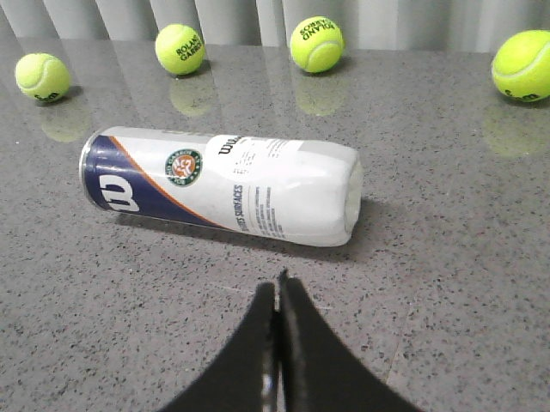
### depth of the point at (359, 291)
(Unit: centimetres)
27.2

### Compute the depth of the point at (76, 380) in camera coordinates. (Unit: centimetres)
25.0

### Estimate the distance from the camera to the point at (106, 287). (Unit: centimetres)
30.6

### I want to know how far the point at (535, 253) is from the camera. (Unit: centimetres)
27.7

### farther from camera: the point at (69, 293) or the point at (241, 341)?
point at (69, 293)

